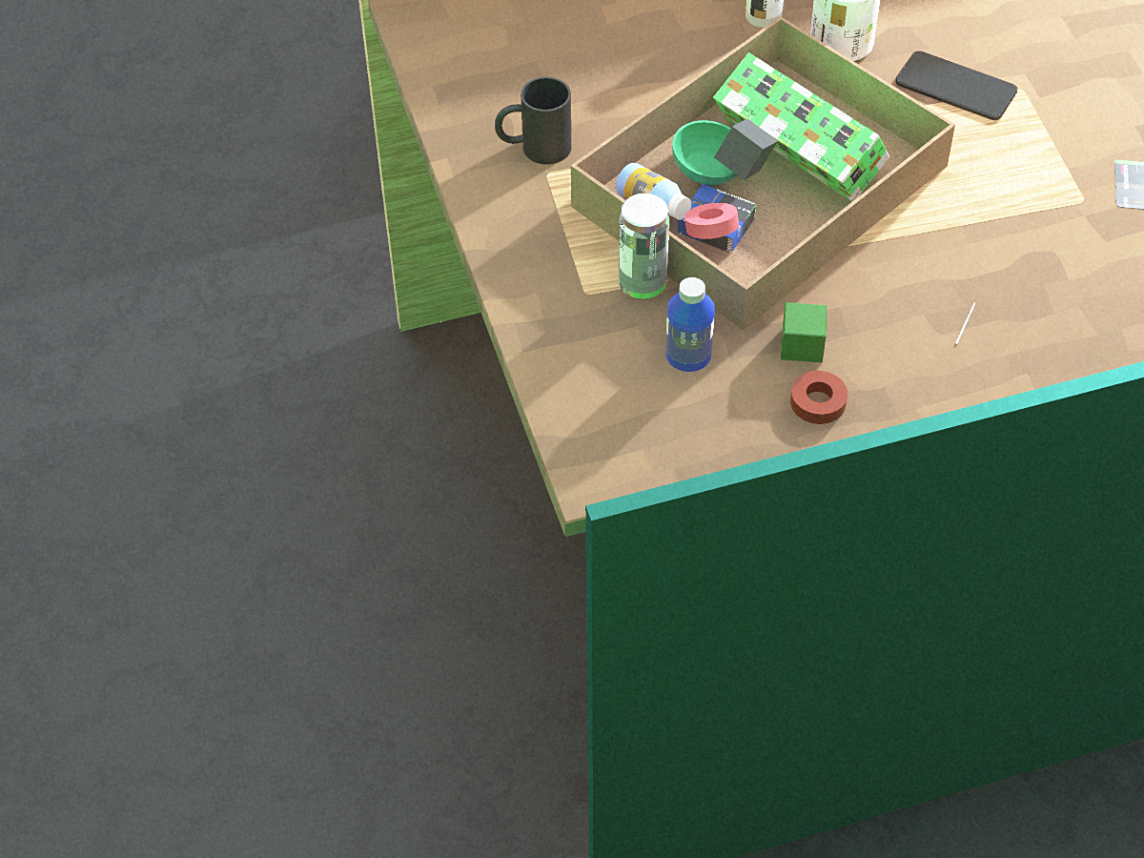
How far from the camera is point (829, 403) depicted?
2355 millimetres

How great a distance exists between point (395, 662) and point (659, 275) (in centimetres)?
85.9

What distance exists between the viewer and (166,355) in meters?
3.380

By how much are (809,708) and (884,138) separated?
761 millimetres

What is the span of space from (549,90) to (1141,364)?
87.2cm

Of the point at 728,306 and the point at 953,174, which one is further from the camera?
the point at 953,174

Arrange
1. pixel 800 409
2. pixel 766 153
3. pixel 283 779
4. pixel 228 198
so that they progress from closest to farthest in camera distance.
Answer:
pixel 800 409 < pixel 766 153 < pixel 283 779 < pixel 228 198

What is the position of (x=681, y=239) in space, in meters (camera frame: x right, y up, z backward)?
(0.134, 0.232, -2.443)

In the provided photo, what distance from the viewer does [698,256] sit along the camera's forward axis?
2.428 meters

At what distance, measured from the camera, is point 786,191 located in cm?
259.2

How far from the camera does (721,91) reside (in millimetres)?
2611

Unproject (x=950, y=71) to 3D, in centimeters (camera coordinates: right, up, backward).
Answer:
(51.8, 48.8, -272.1)

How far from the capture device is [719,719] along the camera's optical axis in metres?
2.465

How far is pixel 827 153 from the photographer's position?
2.532 meters

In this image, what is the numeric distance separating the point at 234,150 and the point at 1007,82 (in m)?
1.559

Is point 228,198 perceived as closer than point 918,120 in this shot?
No

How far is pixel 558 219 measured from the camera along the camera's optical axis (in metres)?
2.570

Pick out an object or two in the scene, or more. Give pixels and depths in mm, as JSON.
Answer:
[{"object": "bottle", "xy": [689, 327], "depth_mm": 2347}, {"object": "bowl", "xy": [702, 152], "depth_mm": 2608}]
